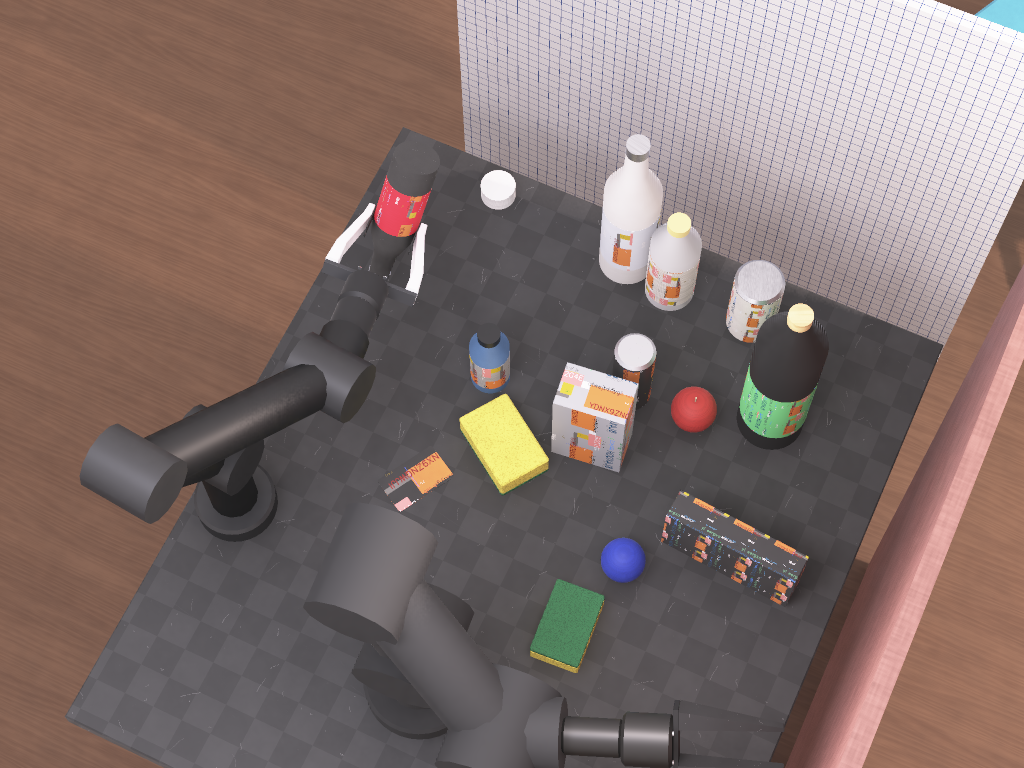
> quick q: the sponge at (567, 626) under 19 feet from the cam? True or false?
True
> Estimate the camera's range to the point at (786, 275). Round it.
About 10 feet
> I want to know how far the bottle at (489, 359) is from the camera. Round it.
About 8 feet
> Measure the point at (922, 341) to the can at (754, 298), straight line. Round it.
About 1 foot
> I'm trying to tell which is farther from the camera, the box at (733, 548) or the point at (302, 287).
The point at (302, 287)
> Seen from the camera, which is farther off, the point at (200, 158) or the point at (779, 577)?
The point at (200, 158)
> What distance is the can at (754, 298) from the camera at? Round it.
About 8 feet
